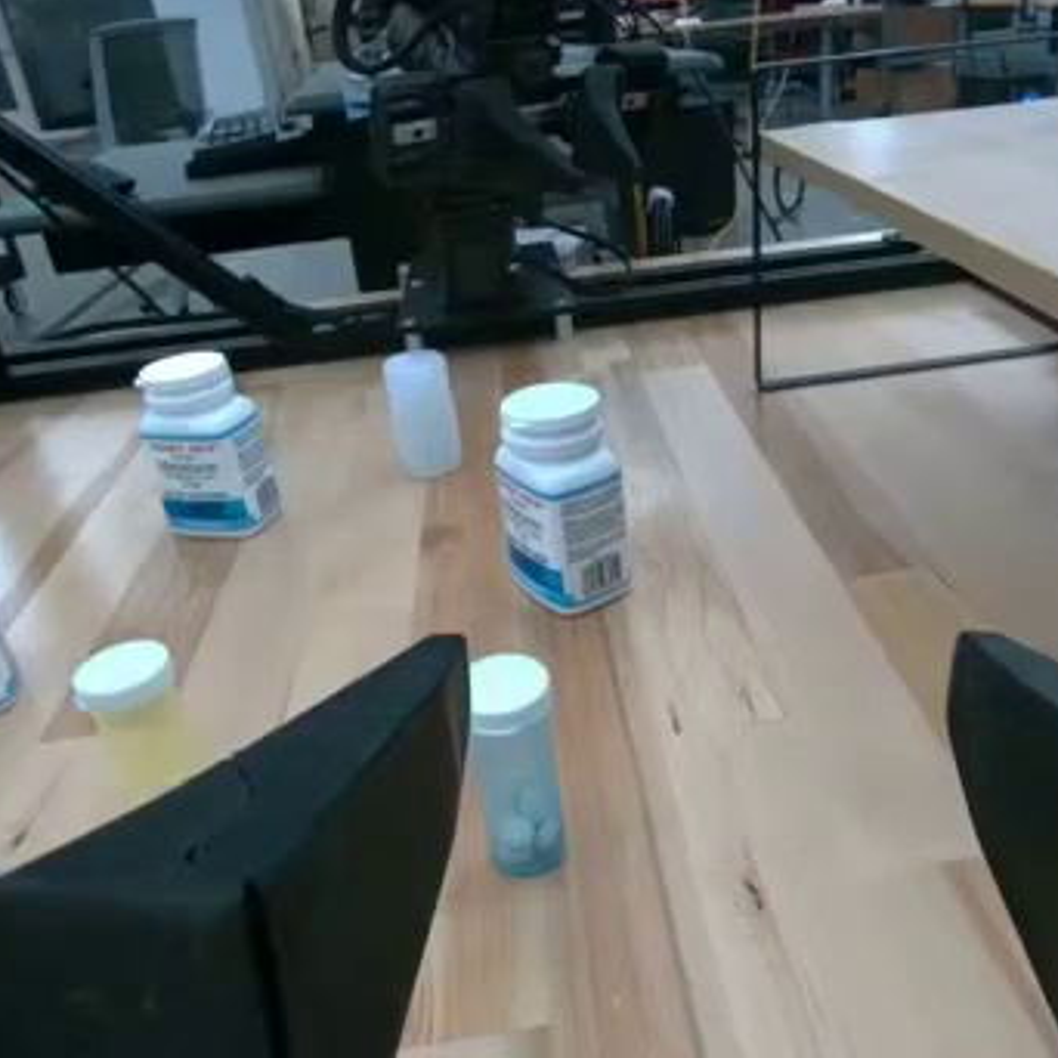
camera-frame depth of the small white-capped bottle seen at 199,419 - 46.8cm.
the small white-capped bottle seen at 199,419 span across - 4.9cm.
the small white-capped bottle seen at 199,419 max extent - 9.1cm.
